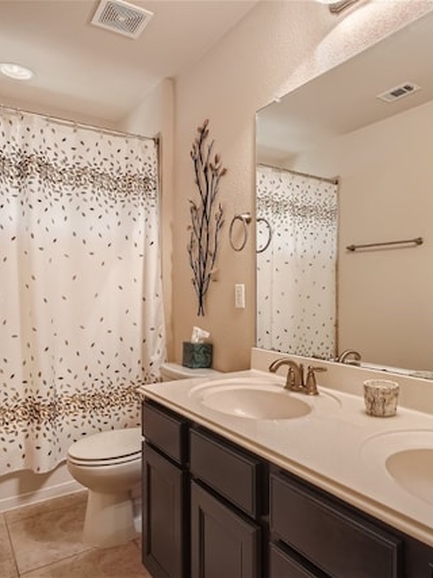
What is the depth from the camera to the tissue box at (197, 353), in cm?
223.2
